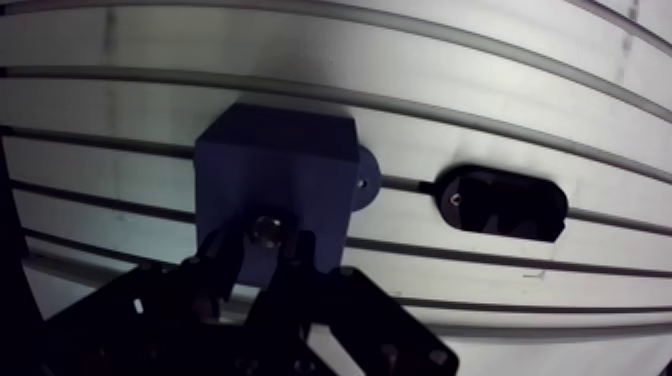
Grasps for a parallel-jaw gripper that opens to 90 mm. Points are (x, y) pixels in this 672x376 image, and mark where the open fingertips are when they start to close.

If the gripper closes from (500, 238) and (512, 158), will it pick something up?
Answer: Yes

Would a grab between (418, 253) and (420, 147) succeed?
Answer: No

